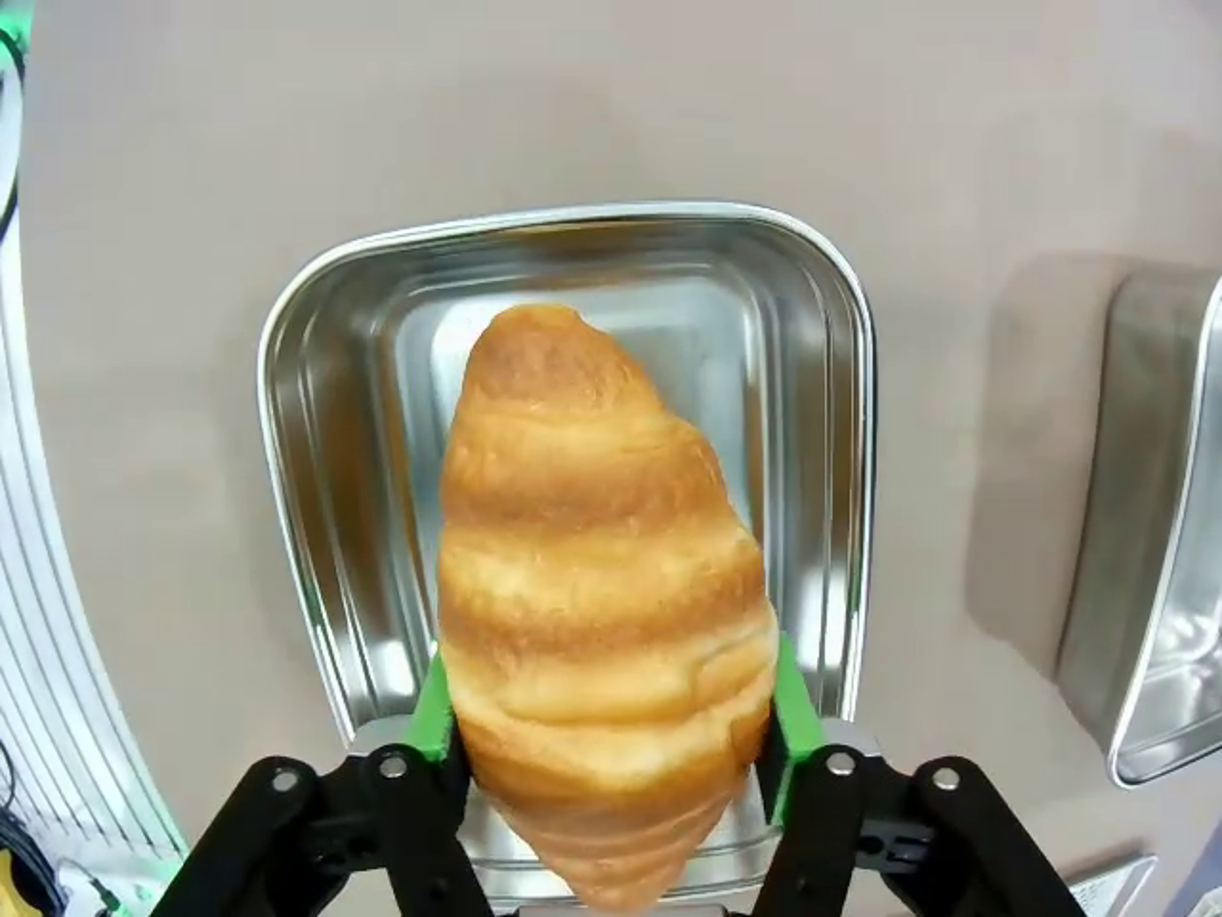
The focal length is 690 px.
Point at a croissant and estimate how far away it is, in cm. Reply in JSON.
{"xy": [594, 595], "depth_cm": 10.1}
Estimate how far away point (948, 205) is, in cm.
17.6
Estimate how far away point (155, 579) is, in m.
0.205
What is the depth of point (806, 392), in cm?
17.0
